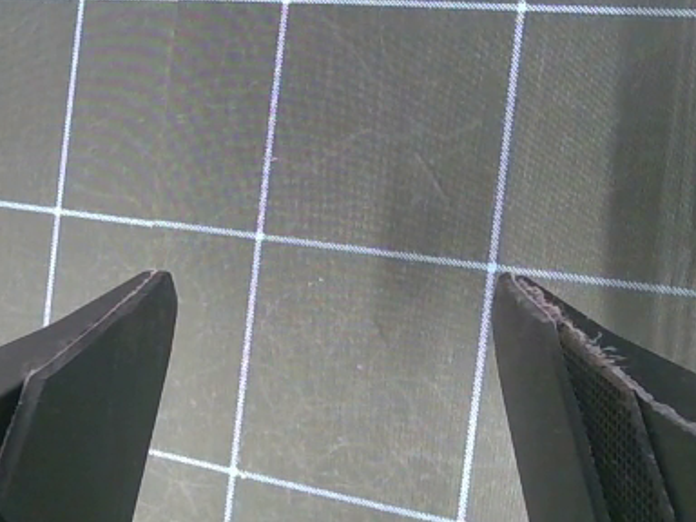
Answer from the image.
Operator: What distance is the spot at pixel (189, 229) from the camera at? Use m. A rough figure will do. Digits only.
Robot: 0.33
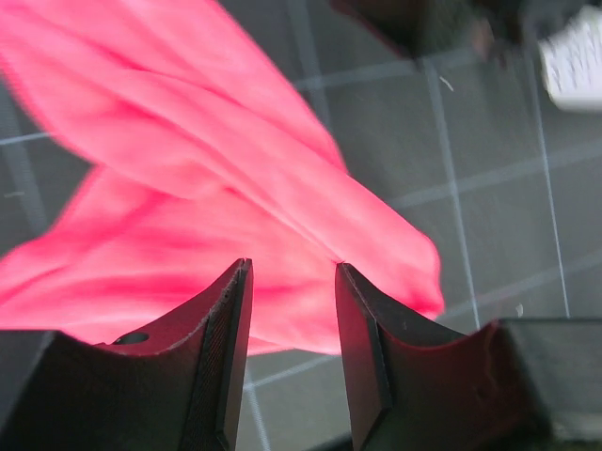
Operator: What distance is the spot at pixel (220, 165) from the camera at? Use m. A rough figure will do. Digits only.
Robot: 0.25
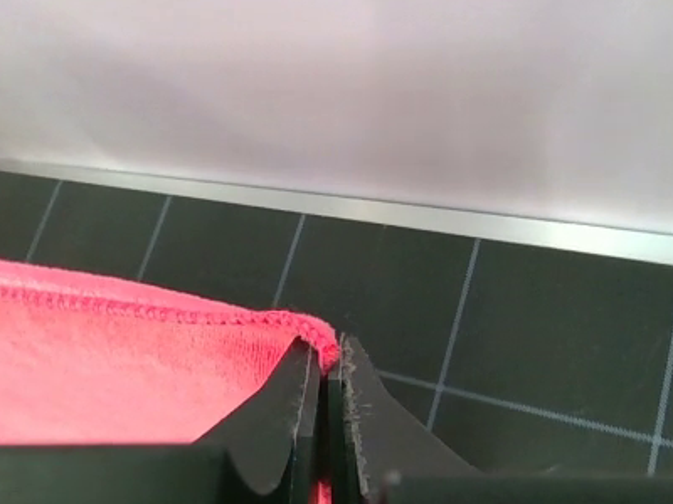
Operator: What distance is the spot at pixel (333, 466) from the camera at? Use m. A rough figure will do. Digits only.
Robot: 0.09
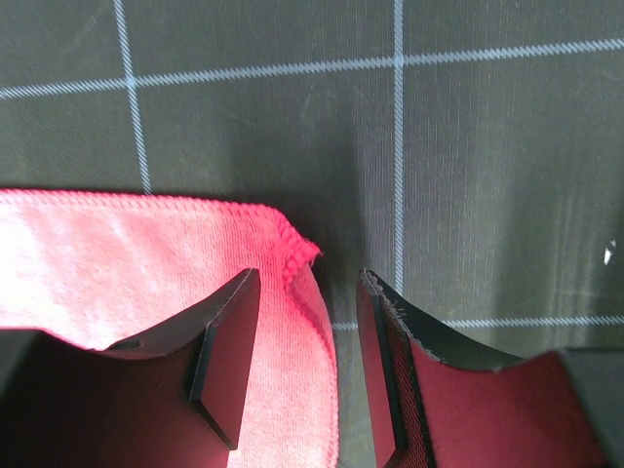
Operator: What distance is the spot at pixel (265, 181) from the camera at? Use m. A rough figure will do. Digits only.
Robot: 0.16
